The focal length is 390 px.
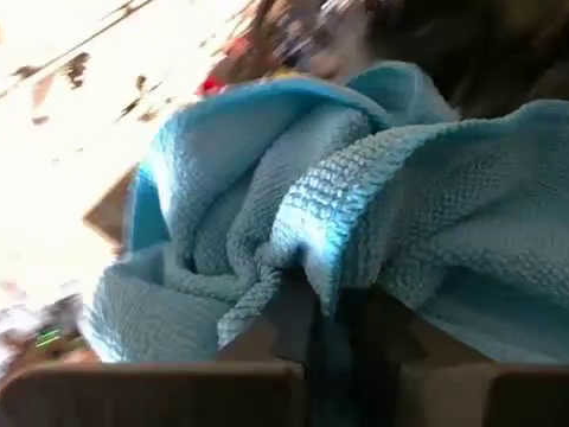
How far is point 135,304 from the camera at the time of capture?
96mm

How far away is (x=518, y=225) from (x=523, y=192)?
1.0cm

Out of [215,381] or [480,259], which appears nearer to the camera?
[215,381]

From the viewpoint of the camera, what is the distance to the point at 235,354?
0.060 m

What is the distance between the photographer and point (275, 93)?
0.324 ft

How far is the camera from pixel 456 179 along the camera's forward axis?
0.293 ft

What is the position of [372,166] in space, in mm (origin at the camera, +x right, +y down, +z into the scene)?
(18, -9, 77)

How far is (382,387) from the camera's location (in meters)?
0.065

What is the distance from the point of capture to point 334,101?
95 mm

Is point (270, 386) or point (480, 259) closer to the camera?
point (270, 386)

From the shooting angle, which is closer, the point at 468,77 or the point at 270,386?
the point at 270,386

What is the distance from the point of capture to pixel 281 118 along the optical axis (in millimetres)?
101

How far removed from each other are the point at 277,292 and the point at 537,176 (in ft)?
0.239

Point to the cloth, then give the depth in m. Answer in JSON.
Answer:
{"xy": [281, 256], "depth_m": 0.089}

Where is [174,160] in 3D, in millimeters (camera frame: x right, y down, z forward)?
(-29, -14, 104)

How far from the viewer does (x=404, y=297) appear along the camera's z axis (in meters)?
0.088

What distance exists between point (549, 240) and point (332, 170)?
5.6 cm

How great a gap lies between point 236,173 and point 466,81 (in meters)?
0.101
